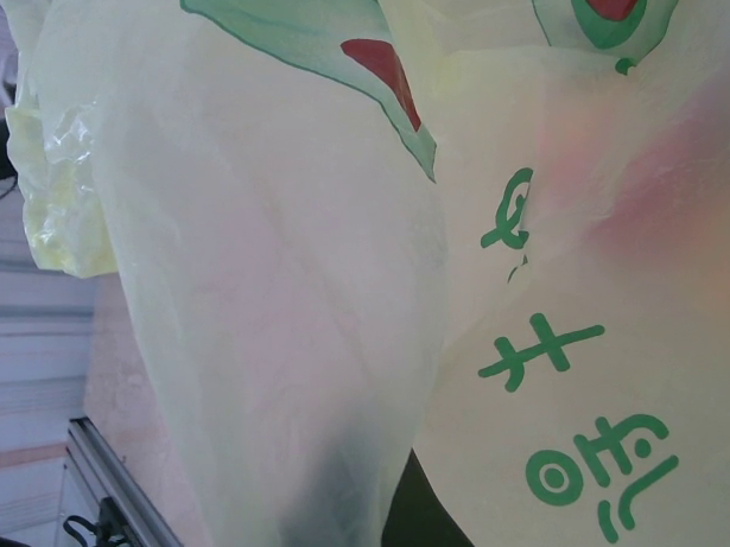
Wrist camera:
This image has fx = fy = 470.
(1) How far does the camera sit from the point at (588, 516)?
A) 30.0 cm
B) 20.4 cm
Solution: B
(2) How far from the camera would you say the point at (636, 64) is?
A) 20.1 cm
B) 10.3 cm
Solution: A
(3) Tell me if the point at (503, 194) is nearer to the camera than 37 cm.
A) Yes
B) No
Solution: A
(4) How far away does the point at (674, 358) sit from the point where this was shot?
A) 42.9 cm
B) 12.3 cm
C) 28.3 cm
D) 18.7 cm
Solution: D
